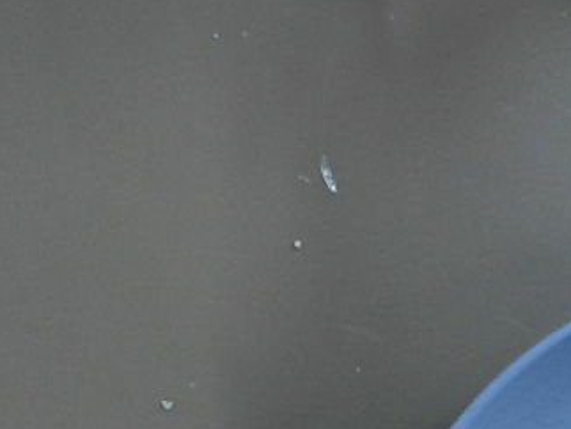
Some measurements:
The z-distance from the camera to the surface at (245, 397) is 0.205 metres.
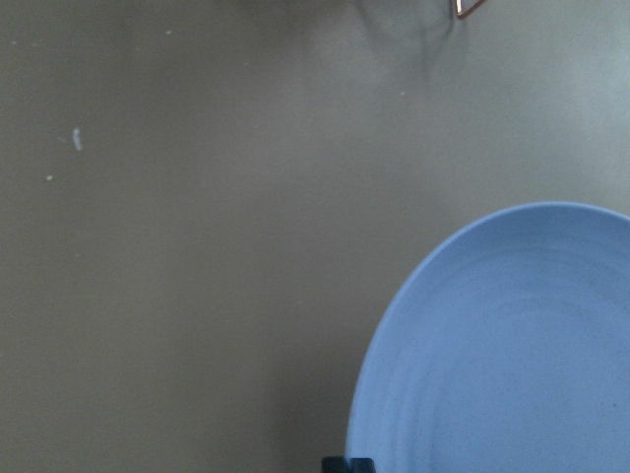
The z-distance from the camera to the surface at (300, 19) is 0.259 metres.
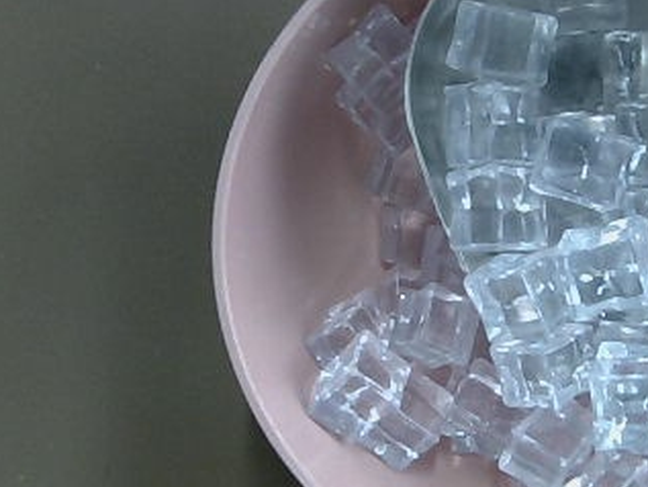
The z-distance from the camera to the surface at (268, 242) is 0.291 metres.
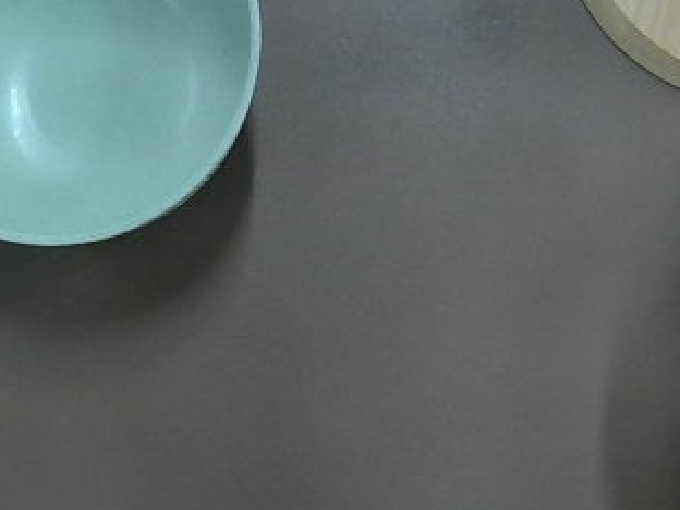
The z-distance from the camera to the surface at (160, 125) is 0.381 metres.
